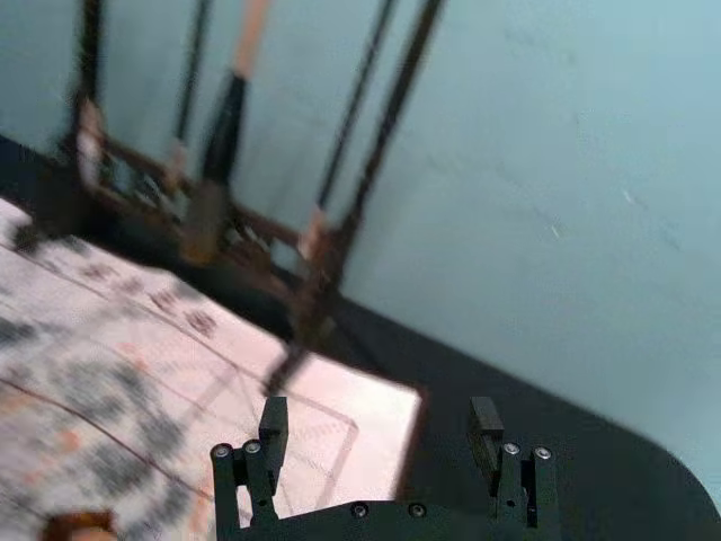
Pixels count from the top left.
Operator: Which is closer to the camera if you compare the point at (228, 64) and the point at (140, 342)?
a. the point at (228, 64) b. the point at (140, 342)
Robot: b. the point at (140, 342)
Operator: Please tell me the depth of the point at (439, 71) as seen from the camera.
a. 38 centimeters b. 20 centimeters
Robot: a. 38 centimeters
Operator: Report the depth value at the point at (228, 139).
a. 30 centimeters b. 50 centimeters
Robot: a. 30 centimeters
Operator: Depth of the point at (94, 311) from the viewer?
a. 18 centimeters b. 33 centimeters
Robot: b. 33 centimeters
Operator: How far do you reckon the point at (94, 311) is from the point at (140, 342)?
a. 5 centimeters b. 8 centimeters
Robot: a. 5 centimeters
